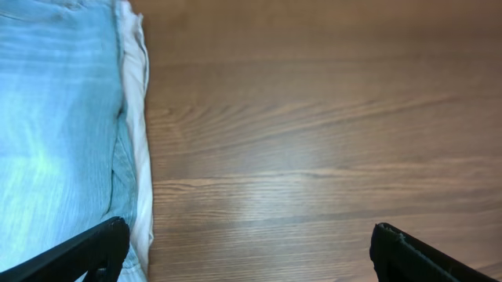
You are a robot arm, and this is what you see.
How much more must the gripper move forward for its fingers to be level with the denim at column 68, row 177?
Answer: About 22.2cm
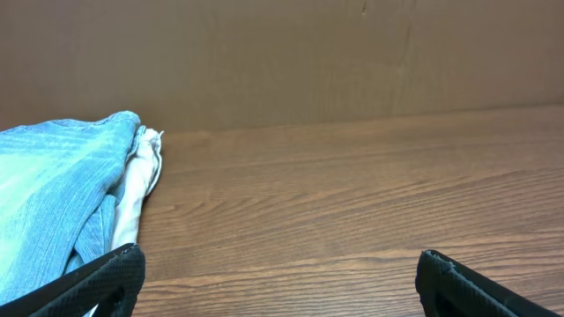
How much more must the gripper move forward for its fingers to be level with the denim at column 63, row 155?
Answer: About 25.9cm
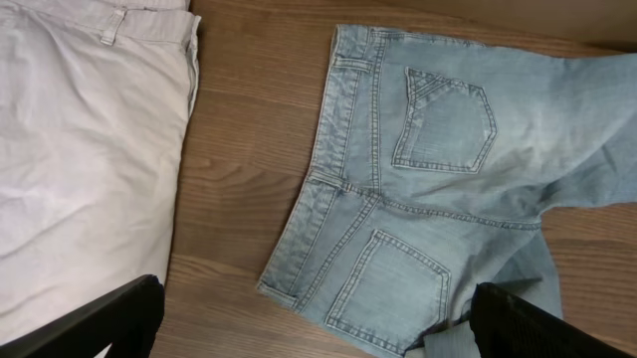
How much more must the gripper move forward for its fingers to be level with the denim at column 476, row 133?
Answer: About 32.1cm
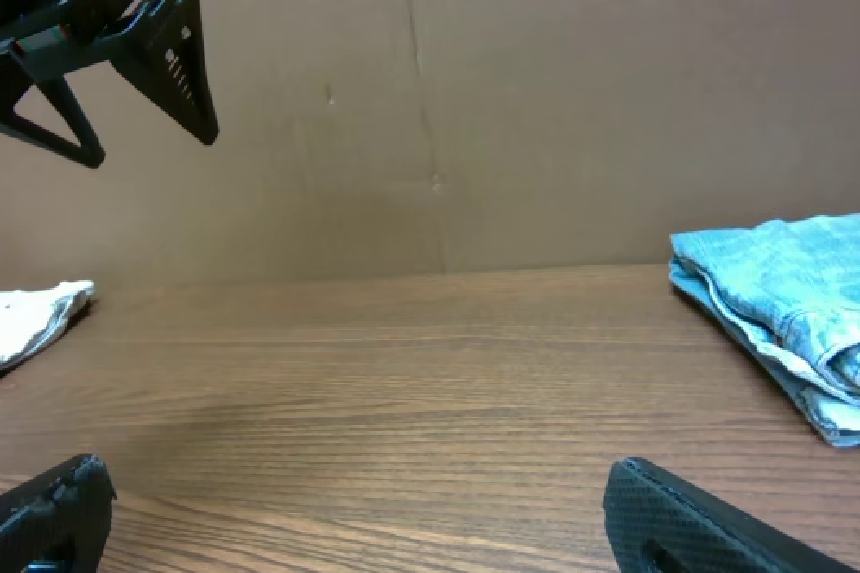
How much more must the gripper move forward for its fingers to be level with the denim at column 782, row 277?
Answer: About 27.6cm
